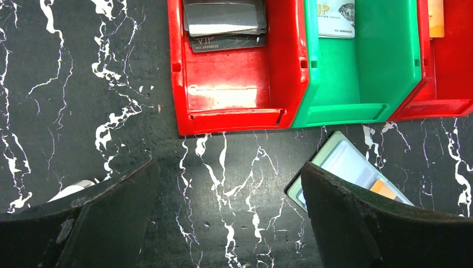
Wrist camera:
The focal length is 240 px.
Given the gripper's current pointing direction, how far ahead of the fingertips is the dark card near column 226, row 42? Answer in centimeters. Round it.
Answer: 17 centimeters.
